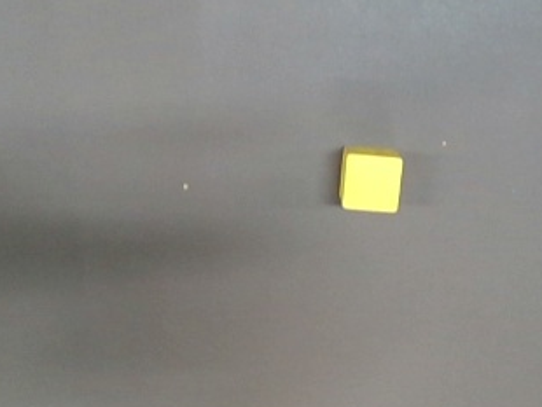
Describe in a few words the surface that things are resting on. A plain, smooth grey surface.
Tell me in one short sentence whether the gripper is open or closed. The gripper isn't visible in this photo, so I can't tell.
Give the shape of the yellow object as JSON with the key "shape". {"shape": "cube"}
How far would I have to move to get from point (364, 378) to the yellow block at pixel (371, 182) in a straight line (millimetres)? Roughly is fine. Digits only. 219
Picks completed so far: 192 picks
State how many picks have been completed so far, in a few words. 192 picks
